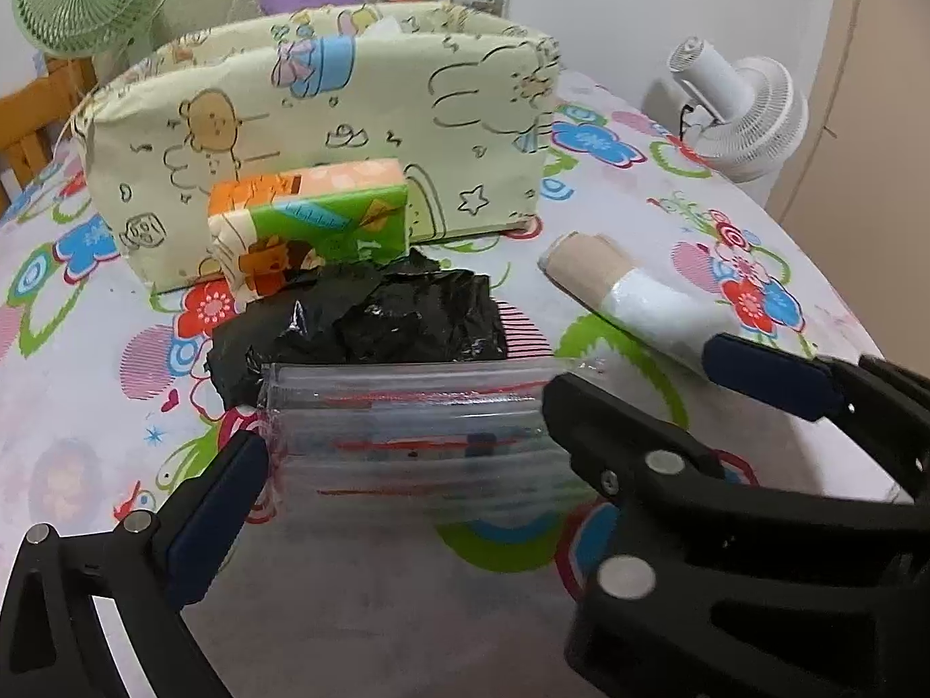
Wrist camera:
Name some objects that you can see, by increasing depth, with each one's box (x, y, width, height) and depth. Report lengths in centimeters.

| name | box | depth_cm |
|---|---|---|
| black plastic bag | [207, 250, 300, 158] | 12.3 |
| tissue packet | [208, 159, 200, 146] | 12.9 |
| white plastic roll | [599, 267, 139, 110] | 14.5 |
| white fan | [669, 36, 139, 147] | 50.4 |

